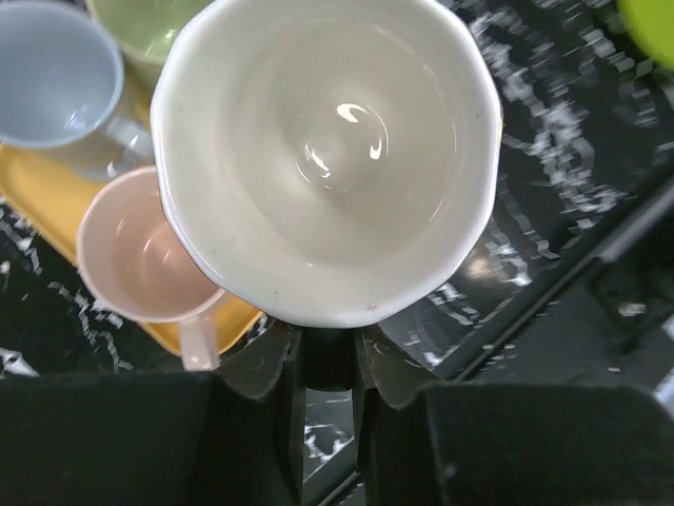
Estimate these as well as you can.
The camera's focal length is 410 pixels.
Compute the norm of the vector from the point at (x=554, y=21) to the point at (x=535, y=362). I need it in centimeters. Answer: 32.6 centimeters.
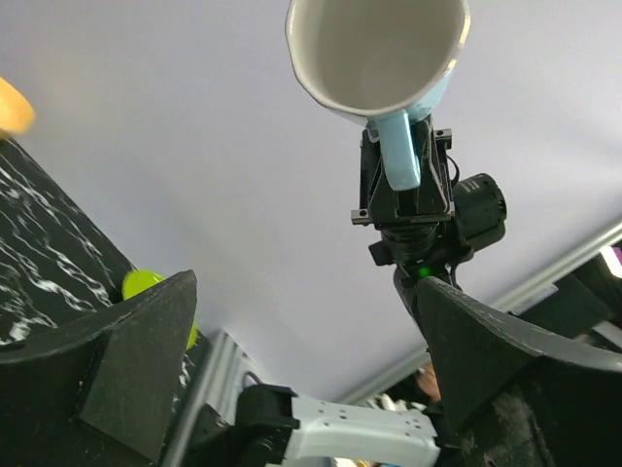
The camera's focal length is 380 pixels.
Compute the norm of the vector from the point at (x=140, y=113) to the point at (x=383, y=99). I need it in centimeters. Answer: 58.4 centimeters.
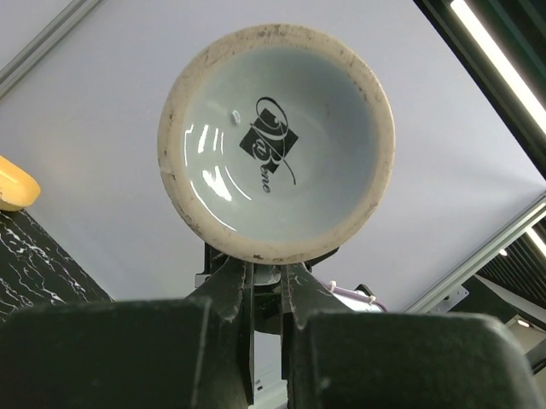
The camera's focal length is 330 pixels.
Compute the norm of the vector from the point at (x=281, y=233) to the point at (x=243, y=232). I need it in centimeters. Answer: 1.1 centimeters.
